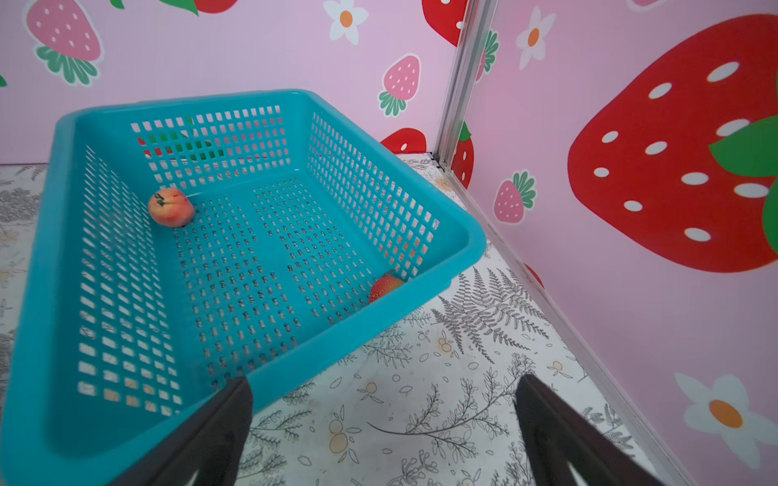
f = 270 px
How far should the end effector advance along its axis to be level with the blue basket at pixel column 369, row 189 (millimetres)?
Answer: Still 234 mm.
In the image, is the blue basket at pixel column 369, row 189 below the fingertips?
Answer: No.
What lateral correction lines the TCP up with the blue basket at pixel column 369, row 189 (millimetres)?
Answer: Approximately 13 mm left.
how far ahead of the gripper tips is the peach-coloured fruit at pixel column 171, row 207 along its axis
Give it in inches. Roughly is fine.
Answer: Roughly 9 in.
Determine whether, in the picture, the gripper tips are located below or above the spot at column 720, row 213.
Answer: In the picture, the gripper tips are below the spot at column 720, row 213.
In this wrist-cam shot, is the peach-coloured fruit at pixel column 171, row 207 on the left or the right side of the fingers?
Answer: Going by the photo, left.
